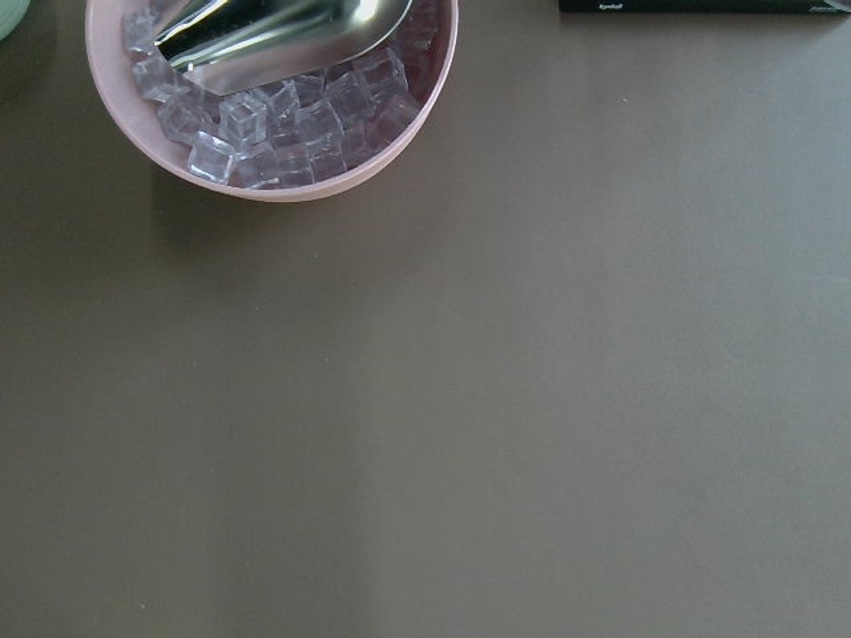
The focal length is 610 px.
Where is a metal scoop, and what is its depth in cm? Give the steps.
Pixel: (229, 45)
Opposite edges: (158, 47), (371, 47)
Size in pixels = 371 - 158 = 213 px
Physical size ~ 11.8 cm
Distance = focal length * physical size / size in pixels = 610 * 11.8 / 213 = 33.8 cm
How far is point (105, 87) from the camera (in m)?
0.323
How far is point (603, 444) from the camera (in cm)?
39.4
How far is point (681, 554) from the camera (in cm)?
38.6
